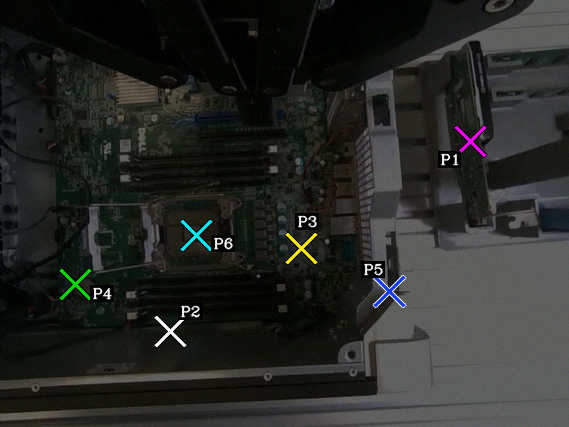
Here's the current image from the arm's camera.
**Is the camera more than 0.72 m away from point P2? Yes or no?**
No.

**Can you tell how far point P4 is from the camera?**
0.353 m.

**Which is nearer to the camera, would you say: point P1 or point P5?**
Point P5.

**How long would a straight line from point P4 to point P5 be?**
0.310 m.

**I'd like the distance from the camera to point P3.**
0.360 m.

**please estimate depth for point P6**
0.358 m.

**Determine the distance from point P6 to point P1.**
0.277 m.

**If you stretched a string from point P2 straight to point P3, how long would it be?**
0.151 m.

